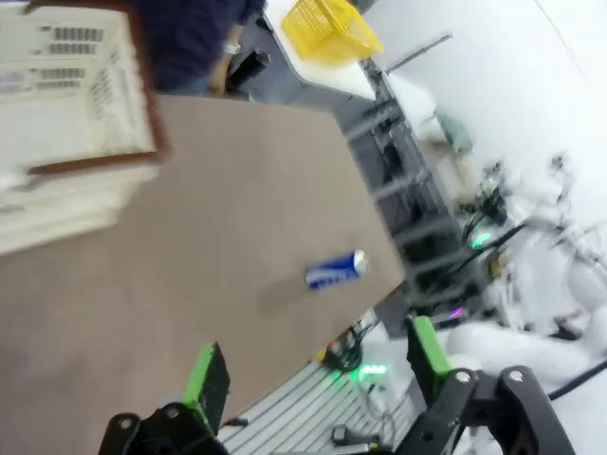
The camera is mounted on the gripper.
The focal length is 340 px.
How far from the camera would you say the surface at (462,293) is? 2.39 meters
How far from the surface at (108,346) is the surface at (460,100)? 3.27 meters
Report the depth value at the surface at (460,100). 2.78 meters
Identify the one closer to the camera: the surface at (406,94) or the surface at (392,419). the surface at (392,419)
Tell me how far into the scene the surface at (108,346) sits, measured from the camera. 0.41 meters
